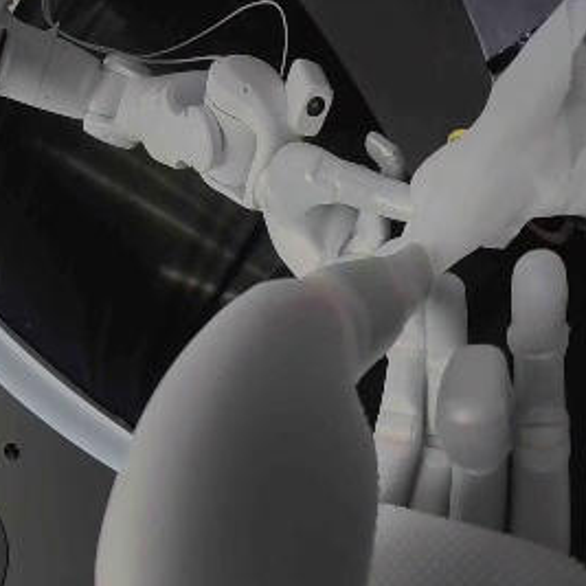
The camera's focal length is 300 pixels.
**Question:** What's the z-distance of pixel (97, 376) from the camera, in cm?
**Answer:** 118.0 centimetres

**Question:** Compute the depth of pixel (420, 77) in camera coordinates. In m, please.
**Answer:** 0.438 metres

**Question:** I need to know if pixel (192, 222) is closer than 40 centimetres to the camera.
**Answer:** no

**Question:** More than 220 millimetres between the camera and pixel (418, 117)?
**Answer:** yes

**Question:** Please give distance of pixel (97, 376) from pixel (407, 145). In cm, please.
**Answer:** 137.1 centimetres

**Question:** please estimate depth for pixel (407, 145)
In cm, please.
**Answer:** 63.3 centimetres

